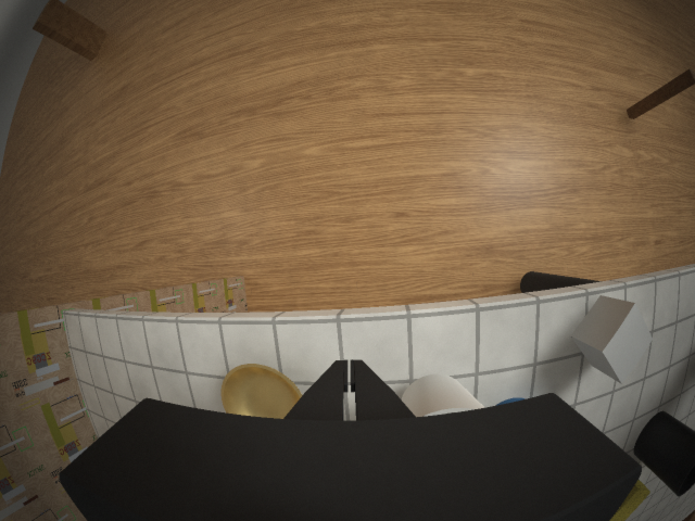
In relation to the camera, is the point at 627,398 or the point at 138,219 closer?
the point at 627,398

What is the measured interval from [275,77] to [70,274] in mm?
1624

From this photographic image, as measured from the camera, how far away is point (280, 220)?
94.2 cm

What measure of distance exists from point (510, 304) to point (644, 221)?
1.222 meters

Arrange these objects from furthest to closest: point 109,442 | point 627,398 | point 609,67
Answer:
1. point 609,67
2. point 627,398
3. point 109,442

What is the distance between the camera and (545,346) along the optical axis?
20.3cm

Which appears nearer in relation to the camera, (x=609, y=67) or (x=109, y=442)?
(x=109, y=442)

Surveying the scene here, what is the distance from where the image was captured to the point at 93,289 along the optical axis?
3.676 ft

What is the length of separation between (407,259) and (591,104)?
1.030 metres

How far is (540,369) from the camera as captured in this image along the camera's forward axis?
0.204 meters

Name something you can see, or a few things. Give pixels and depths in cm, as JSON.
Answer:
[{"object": "bowl", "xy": [258, 392], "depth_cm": 23.8}, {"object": "block", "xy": [613, 337], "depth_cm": 14.8}]

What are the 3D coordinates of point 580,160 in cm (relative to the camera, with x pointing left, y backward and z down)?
(-86.0, -77.3, -37.1)

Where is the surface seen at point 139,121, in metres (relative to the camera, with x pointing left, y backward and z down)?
(1.030, -1.047, -0.691)

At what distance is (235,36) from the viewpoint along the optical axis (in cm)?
96.1

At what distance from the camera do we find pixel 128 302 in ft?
1.503

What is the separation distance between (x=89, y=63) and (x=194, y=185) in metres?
1.803

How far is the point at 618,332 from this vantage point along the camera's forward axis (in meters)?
0.147

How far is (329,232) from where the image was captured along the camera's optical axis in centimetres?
91.8
